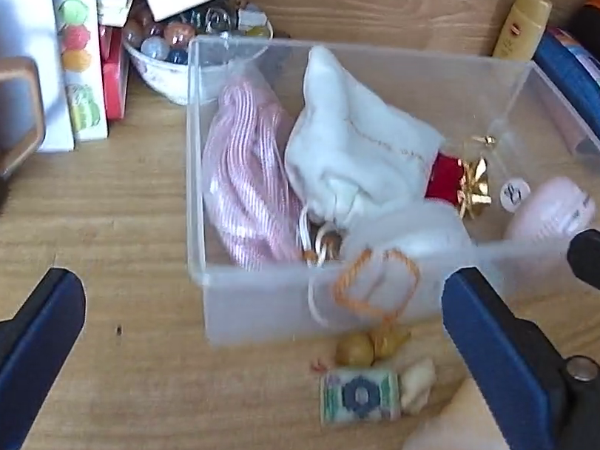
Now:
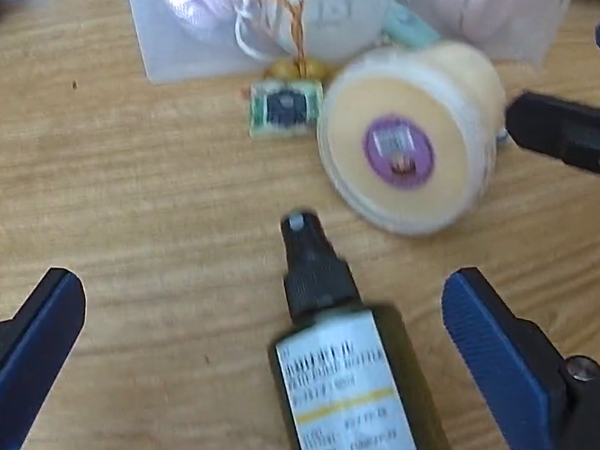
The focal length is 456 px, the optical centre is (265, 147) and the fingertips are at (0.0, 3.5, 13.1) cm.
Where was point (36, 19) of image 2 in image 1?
[58, 197]
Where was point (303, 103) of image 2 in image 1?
[377, 396]
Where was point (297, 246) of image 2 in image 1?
out of view
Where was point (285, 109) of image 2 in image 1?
[360, 405]
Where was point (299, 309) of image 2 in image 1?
out of view
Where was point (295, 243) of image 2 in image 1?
out of view
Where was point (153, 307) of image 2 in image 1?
out of view
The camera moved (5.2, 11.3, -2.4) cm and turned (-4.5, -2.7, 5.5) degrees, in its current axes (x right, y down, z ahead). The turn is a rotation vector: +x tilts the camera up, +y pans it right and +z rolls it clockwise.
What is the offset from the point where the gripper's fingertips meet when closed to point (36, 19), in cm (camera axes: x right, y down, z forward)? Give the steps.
Match in image 1: (58, 197)
Lens distortion: too large to triangulate
Depth by eye ≈ 28.6 cm
Right of the camera ≈ -16.3 cm
Down from the camera ≈ -9.1 cm
Offset = (right, down, depth) - fingertips = (-16.3, -9.1, 28.6) - (0.0, 3.5, 13.1) = (-16.3, -12.6, 15.5) cm
Is that point where the fingertips would close? no
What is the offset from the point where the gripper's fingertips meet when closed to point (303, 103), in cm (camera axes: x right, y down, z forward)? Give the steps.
Match in image 1: (377, 396)
Lens distortion: too large to triangulate
Depth by eye ≈ 21.0 cm
Right of the camera = (x - centre x) × depth / focal length = (303 - 265) × 21.0 / 456 = 1.8 cm
Down from the camera = (y - centre y) × depth / focal length = (103 - 147) × 21.0 / 456 = -2.0 cm
Offset = (right, down, depth) - fingertips = (1.8, -2.0, 21.0) - (0.0, 3.5, 13.1) = (1.8, -5.5, 7.9) cm
Is that point where the fingertips would close? no
